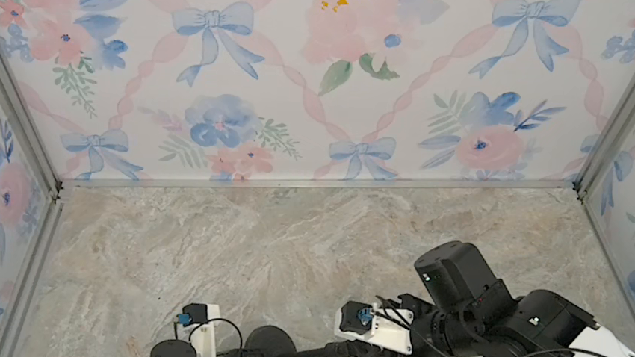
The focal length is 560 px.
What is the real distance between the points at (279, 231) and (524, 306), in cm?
66.2
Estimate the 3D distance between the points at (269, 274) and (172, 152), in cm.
35.6
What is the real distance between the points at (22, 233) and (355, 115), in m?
0.733
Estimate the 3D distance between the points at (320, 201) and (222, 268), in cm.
26.7
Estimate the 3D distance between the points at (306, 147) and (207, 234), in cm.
28.3
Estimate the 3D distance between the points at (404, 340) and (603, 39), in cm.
73.7
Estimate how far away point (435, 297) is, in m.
0.601
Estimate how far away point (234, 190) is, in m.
1.224
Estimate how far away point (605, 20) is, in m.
0.981
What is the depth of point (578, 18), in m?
0.973
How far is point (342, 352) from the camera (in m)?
0.761
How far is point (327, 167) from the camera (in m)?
1.245
